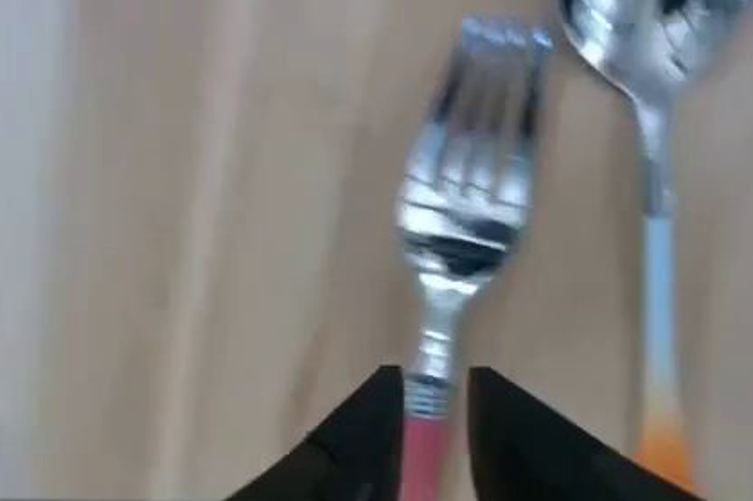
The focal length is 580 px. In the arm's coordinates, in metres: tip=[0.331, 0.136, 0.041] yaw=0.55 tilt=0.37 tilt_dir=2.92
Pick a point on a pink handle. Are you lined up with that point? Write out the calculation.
Pink handle: at (425, 431)
Spot straight below the gripper: (469, 345)
Offset right in the image ≈ -0.011 m
Offset up in the image ≈ -0.023 m
Image right, in the arm's axes = (cos(yaw), sin(yaw)) = (cos(0.55), sin(0.55)) = (0.853, 0.523)
Image up, in the arm's axes = (-sin(yaw), cos(yaw)) = (-0.523, 0.853)
Move = offset right × image right + offset up × image up = -0.011 × (0.853, 0.523) + (-0.023) × (-0.523, 0.853) = (0.003, -0.025) m
Target = tip + move = (0.331, 0.136) + (0.003, -0.025) = (0.334, 0.111) m
Length of the move = √(0.003² + (-0.025)²) = 0.025 m
Lined up (within 0.02 m)? 0.025 ≥ 0.02, so no
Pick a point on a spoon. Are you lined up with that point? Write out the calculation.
Spoon: at (649, 43)
Spot straight below the gripper: (469, 345)
Offset right in the image ≈ 0.043 m
Offset up in the image ≈ 0.076 m
Image right, in the arm's axes = (cos(yaw), sin(yaw)) = (cos(0.55), sin(0.55)) = (0.853, 0.523)
Image up, in the arm's axes = (-sin(yaw), cos(yaw)) = (-0.523, 0.853)
Move = offset right × image right + offset up × image up = 0.043 × (0.853, 0.523) + 0.076 × (-0.523, 0.853) = (-0.003, 0.087) m
Target = tip + move = (0.331, 0.136) + (-0.003, 0.087) = (0.328, 0.223) m
Length of the move = √((-0.003)² + 0.087²) = 0.087 m
Lined up (within 0.02 m)? 0.087 ≥ 0.02, so no
